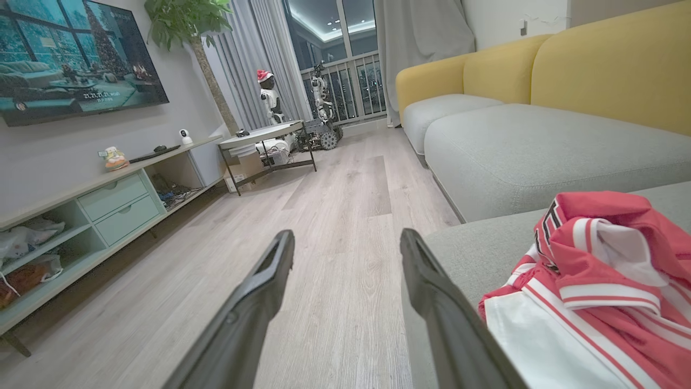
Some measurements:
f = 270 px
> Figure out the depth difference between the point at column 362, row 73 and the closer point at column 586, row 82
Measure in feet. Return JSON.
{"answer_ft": 8.4}
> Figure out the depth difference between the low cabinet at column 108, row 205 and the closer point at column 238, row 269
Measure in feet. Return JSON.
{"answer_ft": 0.7}
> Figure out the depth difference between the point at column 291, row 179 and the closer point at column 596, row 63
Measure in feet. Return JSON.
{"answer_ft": 4.6}
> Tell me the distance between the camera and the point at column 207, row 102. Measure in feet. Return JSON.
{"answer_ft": 9.4}
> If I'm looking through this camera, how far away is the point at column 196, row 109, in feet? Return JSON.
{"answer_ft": 8.8}
